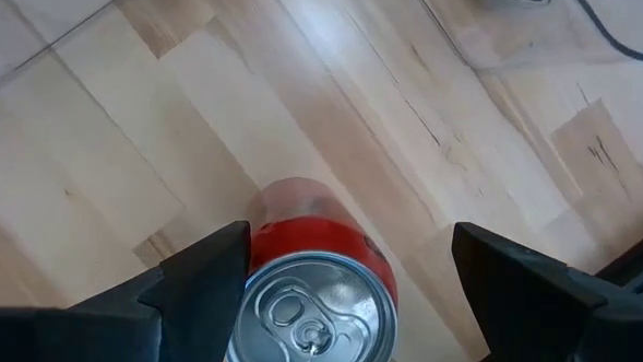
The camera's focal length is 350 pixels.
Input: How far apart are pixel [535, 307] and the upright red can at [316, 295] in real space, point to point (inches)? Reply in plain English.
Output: As the crow flies, pixel [535, 307] to the upright red can at [316, 295] is 2.2 inches.
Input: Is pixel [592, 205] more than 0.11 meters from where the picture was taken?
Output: Yep.
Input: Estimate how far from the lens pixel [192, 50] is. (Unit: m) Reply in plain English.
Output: Pixel [192, 50] is at a depth of 0.206 meters.
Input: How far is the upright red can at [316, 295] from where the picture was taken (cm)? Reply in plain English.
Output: The estimated depth of the upright red can at [316, 295] from the camera is 10.5 centimeters.
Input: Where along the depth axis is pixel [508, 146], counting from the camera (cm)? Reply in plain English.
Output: In this image, the depth of pixel [508, 146] is roughly 23.4 centimeters.
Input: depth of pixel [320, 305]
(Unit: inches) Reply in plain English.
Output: The distance between the lens and pixel [320, 305] is 4.2 inches.
